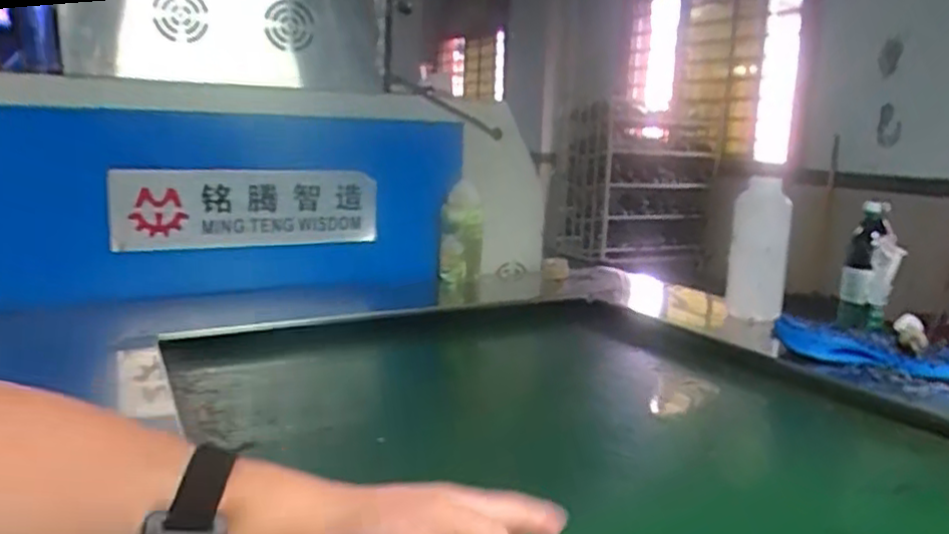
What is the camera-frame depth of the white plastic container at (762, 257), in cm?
125.1
